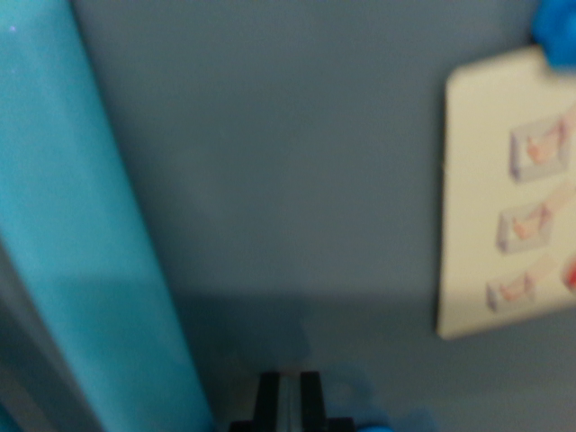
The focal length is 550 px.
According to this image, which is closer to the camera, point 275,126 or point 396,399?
point 275,126

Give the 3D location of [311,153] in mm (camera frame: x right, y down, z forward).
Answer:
(4, -15, 116)

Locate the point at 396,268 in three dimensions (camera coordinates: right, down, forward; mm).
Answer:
(26, 12, 136)

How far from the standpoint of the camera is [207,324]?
0.459 feet

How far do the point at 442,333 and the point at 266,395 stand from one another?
51mm

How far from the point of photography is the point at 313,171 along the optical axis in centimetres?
11.9

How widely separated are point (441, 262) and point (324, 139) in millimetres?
46

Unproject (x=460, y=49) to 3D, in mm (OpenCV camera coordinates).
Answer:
(33, -34, 108)

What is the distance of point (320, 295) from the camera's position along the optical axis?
0.138 meters

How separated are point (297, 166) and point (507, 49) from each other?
0.047 m

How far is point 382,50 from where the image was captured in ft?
0.348

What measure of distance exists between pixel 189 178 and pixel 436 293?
0.070 m

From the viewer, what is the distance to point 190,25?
0.100 meters

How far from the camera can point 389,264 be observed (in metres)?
0.135

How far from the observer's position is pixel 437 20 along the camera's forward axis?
10.5 cm

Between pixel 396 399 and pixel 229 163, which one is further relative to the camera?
pixel 396 399

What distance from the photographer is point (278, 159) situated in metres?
0.116

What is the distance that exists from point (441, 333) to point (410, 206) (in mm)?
43

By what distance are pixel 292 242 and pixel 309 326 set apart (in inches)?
1.08

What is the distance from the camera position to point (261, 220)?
12.4cm
